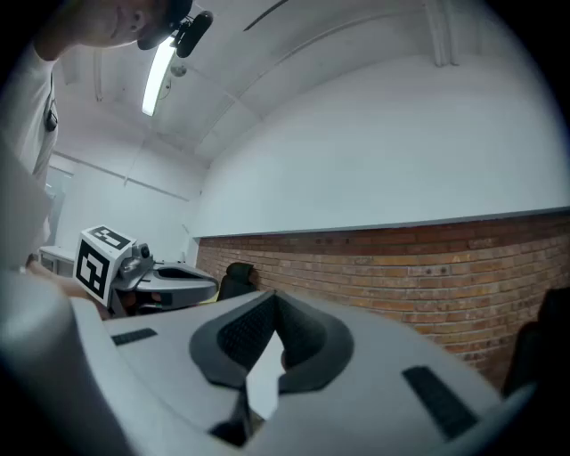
Say the depth of point (291,306). I need it in millimeters. Just the number.
Answer: 86
What's the depth of point (381,244) in this frame in millimeters? Just the number.
Answer: 630
Which is at a greater distance from the camera, point (291,142) or point (230,154)?
Answer: point (230,154)
Distance of point (247,111) from the lens in millimeters? Just the number.
Answer: 1436
Tell me the distance between the camera and point (223,150). I need it in millimeters. Just the number.
Answer: 2140
